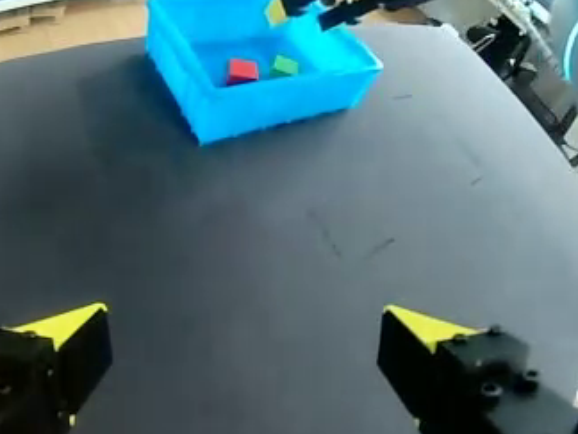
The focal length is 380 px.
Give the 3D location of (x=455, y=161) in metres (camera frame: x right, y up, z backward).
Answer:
(0.232, 0.070, -0.480)

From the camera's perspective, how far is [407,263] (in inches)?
14.04

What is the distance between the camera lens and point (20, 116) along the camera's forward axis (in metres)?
0.284

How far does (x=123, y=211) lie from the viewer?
0.282m

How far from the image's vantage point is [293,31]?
1.576ft

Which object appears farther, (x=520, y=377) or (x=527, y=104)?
(x=527, y=104)

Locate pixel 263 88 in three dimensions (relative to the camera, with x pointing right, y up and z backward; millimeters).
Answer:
(-21, 111, -312)

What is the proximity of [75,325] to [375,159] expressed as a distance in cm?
37.3

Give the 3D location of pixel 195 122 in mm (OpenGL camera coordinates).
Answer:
(-86, 87, -332)

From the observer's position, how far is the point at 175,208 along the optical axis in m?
0.301

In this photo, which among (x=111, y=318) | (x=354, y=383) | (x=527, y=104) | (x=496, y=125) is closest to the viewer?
(x=111, y=318)

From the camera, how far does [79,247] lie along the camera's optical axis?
0.831 feet

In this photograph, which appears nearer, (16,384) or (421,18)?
(16,384)

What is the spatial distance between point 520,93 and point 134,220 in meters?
1.910

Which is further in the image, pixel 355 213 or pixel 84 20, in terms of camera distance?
pixel 84 20

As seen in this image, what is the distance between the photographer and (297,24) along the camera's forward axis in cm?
47.0

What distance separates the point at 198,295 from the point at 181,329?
30mm

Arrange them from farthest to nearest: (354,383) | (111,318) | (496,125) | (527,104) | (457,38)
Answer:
(527,104) > (457,38) > (496,125) > (354,383) > (111,318)

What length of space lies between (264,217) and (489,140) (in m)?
0.442

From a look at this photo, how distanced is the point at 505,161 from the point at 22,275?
0.651 meters

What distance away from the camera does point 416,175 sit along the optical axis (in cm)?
43.0

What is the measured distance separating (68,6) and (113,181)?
1.734m

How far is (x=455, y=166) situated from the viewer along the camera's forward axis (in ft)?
1.550
